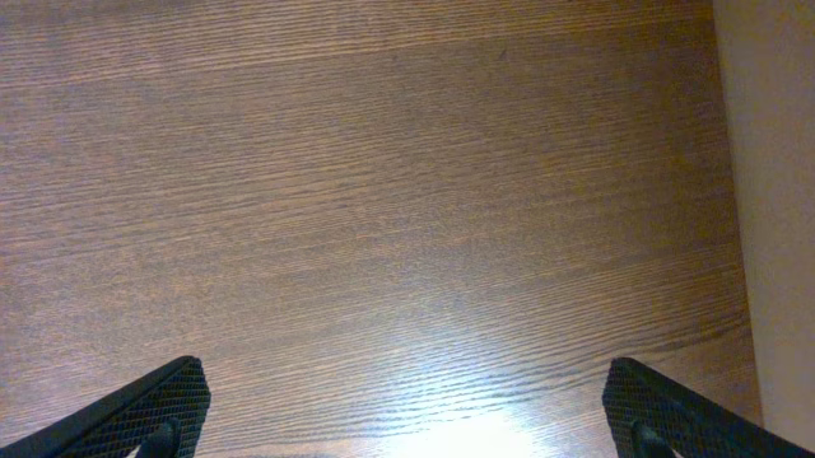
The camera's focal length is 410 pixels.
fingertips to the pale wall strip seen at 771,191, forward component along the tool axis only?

Still 23.7 cm.

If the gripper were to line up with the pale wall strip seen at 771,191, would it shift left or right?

Right, judging by the image.

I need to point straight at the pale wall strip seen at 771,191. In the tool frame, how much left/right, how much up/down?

It's 28.9 cm to the right and 3.7 cm down in the gripper's frame.

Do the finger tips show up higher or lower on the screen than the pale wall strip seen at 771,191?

The finger tips are lower in the image.

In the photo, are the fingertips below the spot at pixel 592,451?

No.

